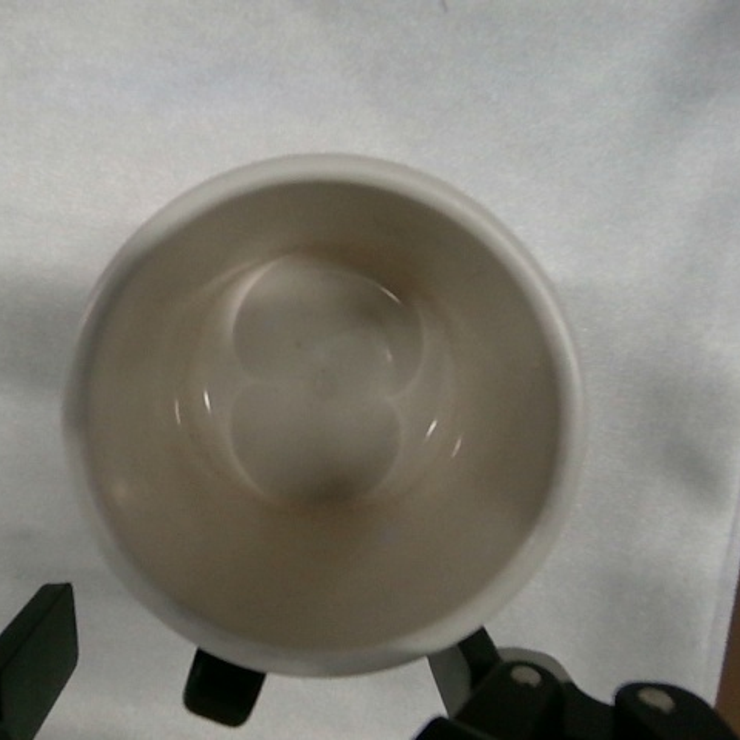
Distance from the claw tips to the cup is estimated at 59 mm.
